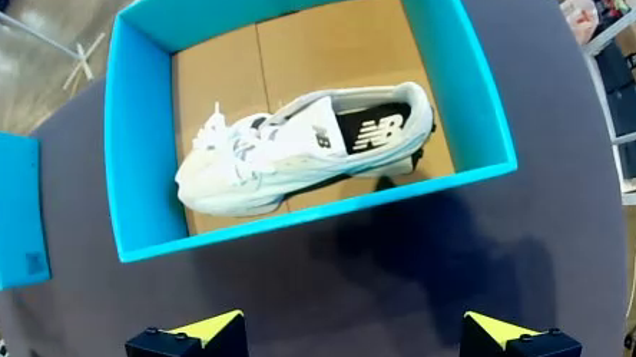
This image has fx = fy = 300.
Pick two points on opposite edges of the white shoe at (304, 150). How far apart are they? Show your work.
Real size ≈ 8.8 cm
Endpoints: (298, 97), (310, 190)
Apparent size = √((310 − 298)² + (190 − 97)²) = 94 px
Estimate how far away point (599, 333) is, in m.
0.364
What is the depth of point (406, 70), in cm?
36.0
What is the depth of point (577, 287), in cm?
36.4
